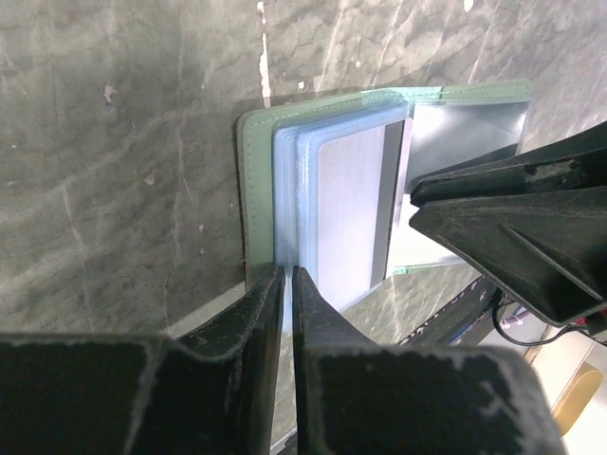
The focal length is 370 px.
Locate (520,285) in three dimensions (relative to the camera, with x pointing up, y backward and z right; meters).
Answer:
(-0.025, -0.165, 0.098)

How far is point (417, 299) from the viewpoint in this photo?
0.897ft

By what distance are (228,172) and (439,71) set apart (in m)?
0.12

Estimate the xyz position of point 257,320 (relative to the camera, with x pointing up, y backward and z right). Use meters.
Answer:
(-0.022, -0.089, -0.011)

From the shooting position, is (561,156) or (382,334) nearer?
(561,156)

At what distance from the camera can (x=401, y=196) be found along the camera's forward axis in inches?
6.90

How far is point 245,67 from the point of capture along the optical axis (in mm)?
115

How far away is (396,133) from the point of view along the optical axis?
153 mm

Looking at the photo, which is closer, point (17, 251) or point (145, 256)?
point (17, 251)

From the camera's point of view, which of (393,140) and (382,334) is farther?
(382,334)

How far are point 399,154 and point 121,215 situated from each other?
0.368 ft

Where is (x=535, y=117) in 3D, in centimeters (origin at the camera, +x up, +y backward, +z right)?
(8.6, -27.9, 17.7)

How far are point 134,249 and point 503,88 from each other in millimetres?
184

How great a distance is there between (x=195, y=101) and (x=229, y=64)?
1.5 cm

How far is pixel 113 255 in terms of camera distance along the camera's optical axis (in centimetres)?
11.2

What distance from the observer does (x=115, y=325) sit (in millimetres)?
122

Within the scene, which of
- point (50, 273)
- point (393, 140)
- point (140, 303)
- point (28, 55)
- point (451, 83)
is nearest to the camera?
point (28, 55)

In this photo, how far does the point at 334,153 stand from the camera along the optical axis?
130 mm

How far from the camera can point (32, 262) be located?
0.322 ft

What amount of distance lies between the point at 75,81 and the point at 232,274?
0.08m

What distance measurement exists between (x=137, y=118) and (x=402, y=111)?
10.2cm

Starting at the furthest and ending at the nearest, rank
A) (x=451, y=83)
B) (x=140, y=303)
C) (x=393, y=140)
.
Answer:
(x=451, y=83)
(x=393, y=140)
(x=140, y=303)

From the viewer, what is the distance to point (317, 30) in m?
0.13
